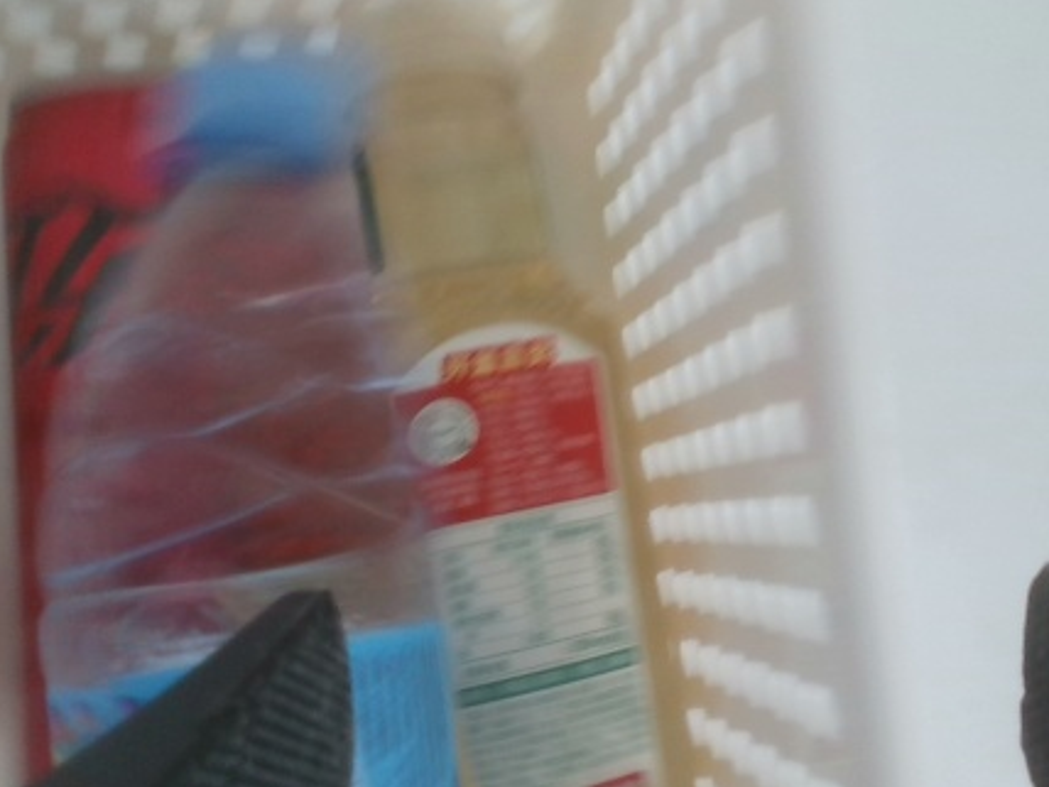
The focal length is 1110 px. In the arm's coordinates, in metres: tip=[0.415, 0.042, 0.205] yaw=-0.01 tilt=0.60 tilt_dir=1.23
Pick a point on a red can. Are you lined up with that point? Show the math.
Red can: pixel (72, 209)
Spot straight below the gripper: (571, 640)
Offset right in the image ≈ -0.099 m
Offset up in the image ≈ 0.089 m
Image right, in the arm's axes = (cos(yaw), sin(yaw)) = (cos(-0.01), sin(-0.01)) = (1.000, -0.010)
Image up, in the arm's axes = (-sin(yaw), cos(yaw)) = (0.010, 1.000)
Move = offset right × image right + offset up × image up = -0.099 × (1.000, -0.010) + 0.089 × (0.010, 1.000) = (-0.098, 0.090) m
Target = tip + move = (0.415, 0.042) + (-0.098, 0.090) = (0.317, 0.132) m
Distance to move = √((-0.098)² + 0.090²) = 0.133 m
Lined up (within 0.02 m)? 0.133 ≥ 0.02, so no
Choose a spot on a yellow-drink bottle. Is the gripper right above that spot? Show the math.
Yellow-drink bottle: pixel (496, 430)
Spot straight below the gripper: (571, 640)
Offset right in the image ≈ -0.014 m
Offset up in the image ≈ 0.042 m
Image right, in the arm's axes = (cos(yaw), sin(yaw)) = (cos(-0.01), sin(-0.01)) = (1.000, -0.010)
Image up, in the arm's axes = (-sin(yaw), cos(yaw)) = (0.010, 1.000)
Move = offset right × image right + offset up × image up = -0.014 × (1.000, -0.010) + 0.042 × (0.010, 1.000) = (-0.014, 0.042) m
Target = tip + move = (0.415, 0.042) + (-0.014, 0.042) = (0.401, 0.084) m
Distance to move = √((-0.014)² + 0.042²) = 0.044 m
Lined up (within 0.02 m)? 0.044 ≥ 0.02, so no
